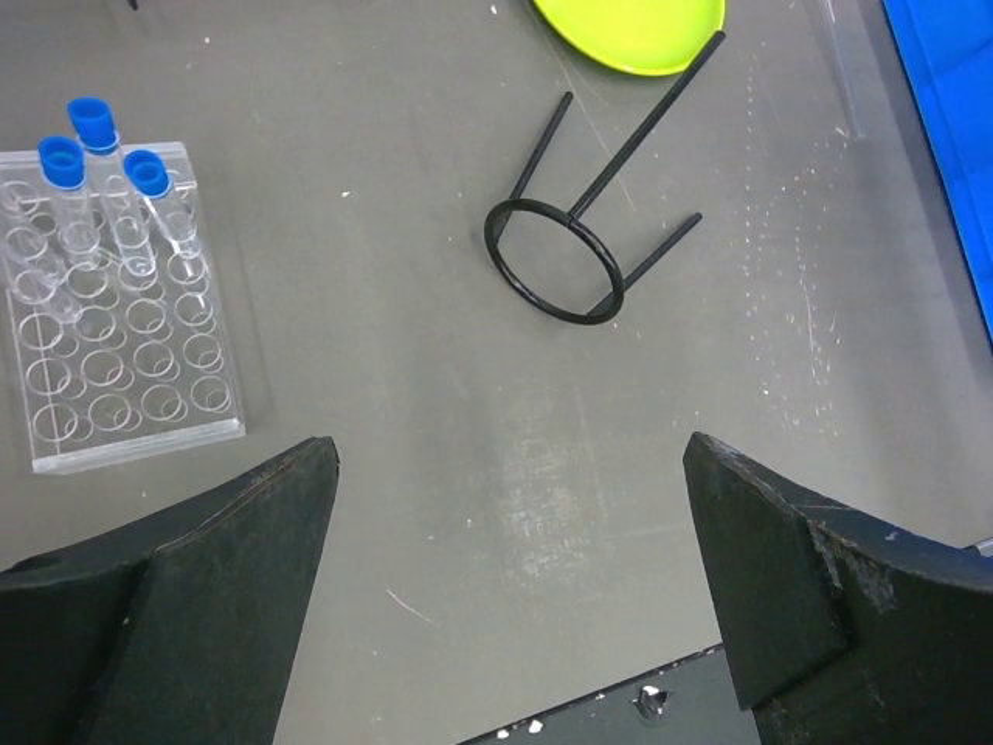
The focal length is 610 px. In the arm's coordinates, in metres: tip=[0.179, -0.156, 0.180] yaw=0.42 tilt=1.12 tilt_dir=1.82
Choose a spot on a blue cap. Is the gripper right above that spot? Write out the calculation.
Blue cap: pixel (59, 154)
Spot straight below the gripper: (403, 482)
Offset right in the image ~ -0.136 m
Offset up in the image ~ 0.107 m
Image right, in the arm's axes = (cos(yaw), sin(yaw)) = (cos(0.42), sin(0.42)) = (0.913, 0.408)
Image up, in the arm's axes = (-sin(yaw), cos(yaw)) = (-0.408, 0.913)
Move = offset right * image right + offset up * image up = -0.136 * (0.913, 0.408) + 0.107 * (-0.408, 0.913) = (-0.168, 0.042) m
New position = tip + move = (0.179, -0.156) + (-0.168, 0.042) = (0.011, -0.114) m
Distance to move = sqrt((-0.168)**2 + 0.042**2) = 0.173 m
Lined up (within 0.02 m)? 0.173 >= 0.02, so no
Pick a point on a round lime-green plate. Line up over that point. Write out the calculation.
Round lime-green plate: pixel (640, 38)
Spot straight below the gripper: (403, 482)
Offset right in the image ~ 0.143 m
Offset up in the image ~ 0.290 m
Image right, in the arm's axes = (cos(yaw), sin(yaw)) = (cos(0.42), sin(0.42)) = (0.913, 0.408)
Image up, in the arm's axes = (-sin(yaw), cos(yaw)) = (-0.408, 0.913)
Move = offset right * image right + offset up * image up = 0.143 * (0.913, 0.408) + 0.290 * (-0.408, 0.913) = (0.012, 0.323) m
New position = tip + move = (0.179, -0.156) + (0.012, 0.323) = (0.191, 0.167) m
Distance to move = sqrt(0.012**2 + 0.323**2) = 0.323 m
Lined up before moving (within 0.02 m)? 0.323 >= 0.02, so no
